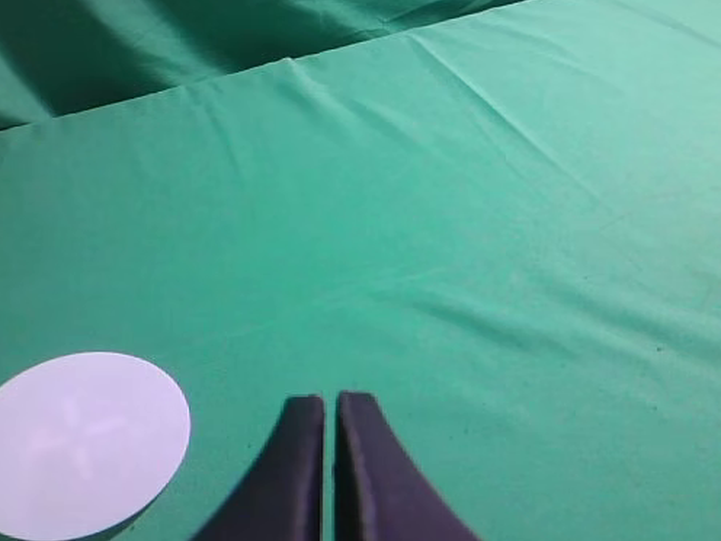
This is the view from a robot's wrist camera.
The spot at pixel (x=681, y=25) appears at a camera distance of 72.6 cm.
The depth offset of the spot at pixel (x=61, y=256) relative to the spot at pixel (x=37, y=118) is -18.8 cm.
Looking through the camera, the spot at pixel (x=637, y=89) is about 63.4 cm away.
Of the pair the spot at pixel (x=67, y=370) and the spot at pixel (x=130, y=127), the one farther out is the spot at pixel (x=130, y=127).
